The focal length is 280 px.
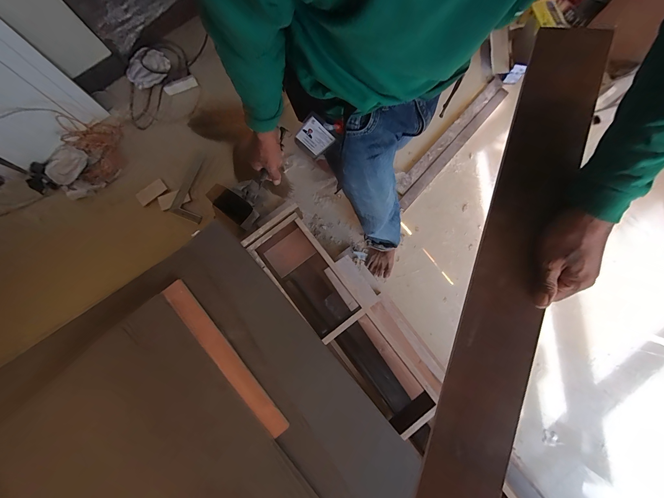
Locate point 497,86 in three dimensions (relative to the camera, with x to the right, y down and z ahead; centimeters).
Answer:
(72.9, -71.2, 124.0)

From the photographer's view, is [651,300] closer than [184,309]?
No

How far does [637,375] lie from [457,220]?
0.925 m

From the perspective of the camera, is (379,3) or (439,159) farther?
(439,159)

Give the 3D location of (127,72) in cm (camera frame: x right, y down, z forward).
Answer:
(-89.8, -77.7, 124.0)

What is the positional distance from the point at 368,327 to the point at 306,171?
0.701 meters

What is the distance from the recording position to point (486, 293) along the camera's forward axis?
1.342 feet

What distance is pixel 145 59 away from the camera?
1.227 meters

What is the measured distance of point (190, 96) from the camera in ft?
4.128

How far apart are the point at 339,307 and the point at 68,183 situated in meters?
1.243

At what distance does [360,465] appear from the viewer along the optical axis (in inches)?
34.00

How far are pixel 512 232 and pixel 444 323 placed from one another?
0.824 meters

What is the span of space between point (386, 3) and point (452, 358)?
0.422 meters

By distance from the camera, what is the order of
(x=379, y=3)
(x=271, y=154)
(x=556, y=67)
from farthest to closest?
1. (x=271, y=154)
2. (x=556, y=67)
3. (x=379, y=3)

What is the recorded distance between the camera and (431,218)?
4.012 feet

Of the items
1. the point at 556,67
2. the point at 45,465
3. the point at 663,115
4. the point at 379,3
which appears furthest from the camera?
the point at 45,465

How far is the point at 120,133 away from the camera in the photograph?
1.225m

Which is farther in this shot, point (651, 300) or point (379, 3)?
point (651, 300)

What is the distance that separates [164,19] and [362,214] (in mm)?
1261

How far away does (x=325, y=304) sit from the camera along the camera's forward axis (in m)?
1.120

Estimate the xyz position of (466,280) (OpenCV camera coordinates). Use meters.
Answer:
(0.553, 0.129, 1.161)

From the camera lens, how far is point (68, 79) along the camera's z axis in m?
1.109

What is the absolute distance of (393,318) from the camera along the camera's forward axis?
45.03 inches
